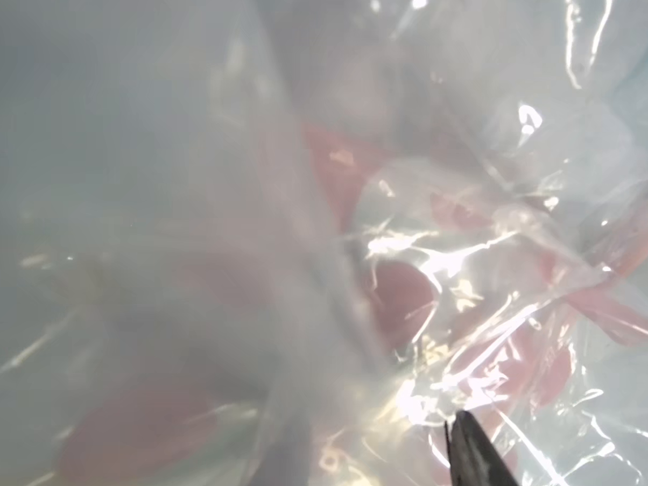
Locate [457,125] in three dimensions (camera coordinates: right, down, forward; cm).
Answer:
(3.2, -2.6, 8.0)

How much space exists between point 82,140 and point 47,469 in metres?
0.06

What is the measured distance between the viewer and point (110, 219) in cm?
7.2

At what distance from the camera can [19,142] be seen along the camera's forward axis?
0.07 meters

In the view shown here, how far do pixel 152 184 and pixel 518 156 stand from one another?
0.274ft

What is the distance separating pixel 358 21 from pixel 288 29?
0.045 feet

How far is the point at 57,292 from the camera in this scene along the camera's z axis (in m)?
0.07

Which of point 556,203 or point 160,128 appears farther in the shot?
point 556,203

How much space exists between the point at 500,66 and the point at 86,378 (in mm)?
107

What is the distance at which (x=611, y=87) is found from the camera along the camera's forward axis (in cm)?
8.7

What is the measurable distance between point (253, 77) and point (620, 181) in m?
0.11

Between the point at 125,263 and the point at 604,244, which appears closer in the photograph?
the point at 125,263

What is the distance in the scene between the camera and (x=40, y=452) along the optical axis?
0.279 ft

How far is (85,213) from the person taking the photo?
7.1 cm

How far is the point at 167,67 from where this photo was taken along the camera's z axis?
6.5cm

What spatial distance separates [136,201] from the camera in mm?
72

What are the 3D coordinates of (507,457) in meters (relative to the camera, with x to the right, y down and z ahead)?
(0.074, 0.080, 0.137)

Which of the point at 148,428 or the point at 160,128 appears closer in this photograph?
the point at 160,128

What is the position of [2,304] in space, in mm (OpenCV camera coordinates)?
(-54, 10, 74)

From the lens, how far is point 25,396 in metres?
0.08
